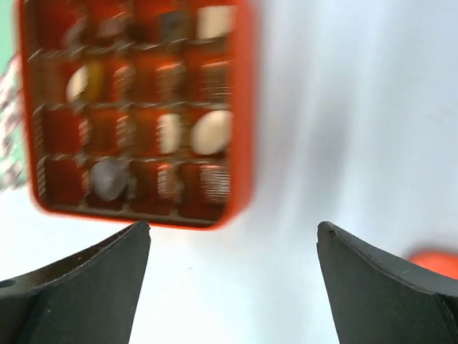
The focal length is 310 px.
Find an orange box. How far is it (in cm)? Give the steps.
Position in the image: (139, 89)
Opposite edges: (24, 114), (254, 114)
Size in pixels = 254 - 24 = 230 px
Physical size ~ 19.2 cm
Distance from the camera = focal length * physical size / size in pixels = 310 * 19.2 / 230 = 25.9 cm
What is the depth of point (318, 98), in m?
0.240
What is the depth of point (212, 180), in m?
0.248
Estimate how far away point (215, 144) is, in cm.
24.3
